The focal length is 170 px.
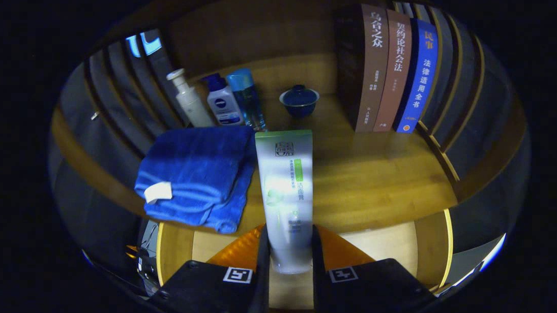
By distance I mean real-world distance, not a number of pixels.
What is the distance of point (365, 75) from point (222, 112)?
0.270 metres

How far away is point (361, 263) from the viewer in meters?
0.062

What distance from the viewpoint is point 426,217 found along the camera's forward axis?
0.479 feet

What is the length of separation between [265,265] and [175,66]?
1.493ft

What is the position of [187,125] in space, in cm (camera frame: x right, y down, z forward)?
(-22.3, -8.7, 35.9)

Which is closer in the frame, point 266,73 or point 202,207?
point 202,207

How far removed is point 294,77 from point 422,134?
1.022 feet

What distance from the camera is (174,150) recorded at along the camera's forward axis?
0.229 m

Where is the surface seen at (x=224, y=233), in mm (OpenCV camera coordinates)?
(-72, 113, 185)

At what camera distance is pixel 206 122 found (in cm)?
31.7

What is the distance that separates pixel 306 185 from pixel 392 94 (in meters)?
0.223

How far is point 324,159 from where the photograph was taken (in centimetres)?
25.0

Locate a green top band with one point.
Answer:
(285, 133)

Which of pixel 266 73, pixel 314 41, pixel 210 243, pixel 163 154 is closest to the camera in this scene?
pixel 163 154

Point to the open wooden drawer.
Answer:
[430,245]

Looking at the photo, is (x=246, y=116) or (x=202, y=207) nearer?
(x=202, y=207)

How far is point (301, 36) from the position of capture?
0.822 feet

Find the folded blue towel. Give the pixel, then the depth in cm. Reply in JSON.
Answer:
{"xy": [196, 174], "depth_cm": 19.3}

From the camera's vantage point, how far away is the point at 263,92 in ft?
1.263

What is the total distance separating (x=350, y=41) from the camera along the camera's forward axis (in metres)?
0.181

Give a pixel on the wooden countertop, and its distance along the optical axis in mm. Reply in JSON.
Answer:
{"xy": [379, 184], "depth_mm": 199}
